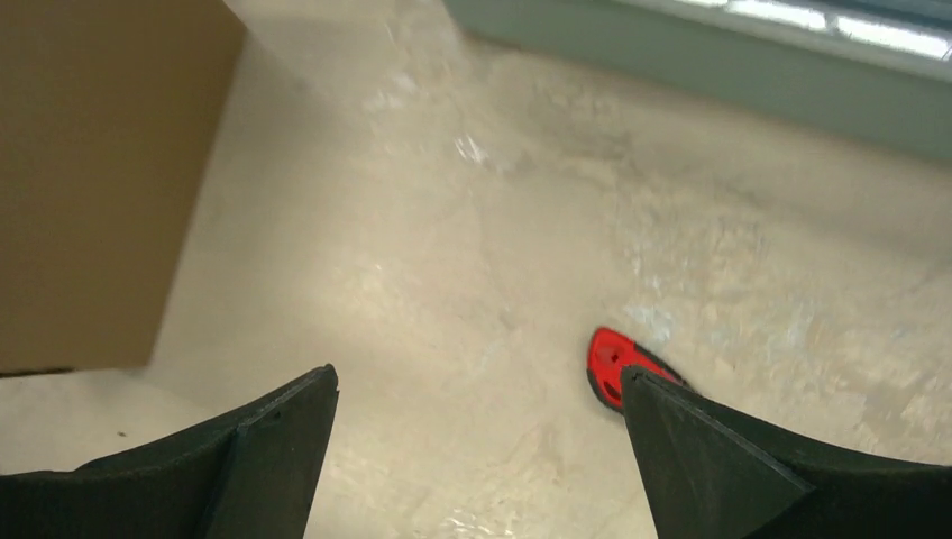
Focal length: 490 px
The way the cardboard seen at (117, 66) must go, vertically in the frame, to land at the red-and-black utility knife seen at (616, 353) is down.
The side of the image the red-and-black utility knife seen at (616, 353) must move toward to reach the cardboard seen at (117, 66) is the left.
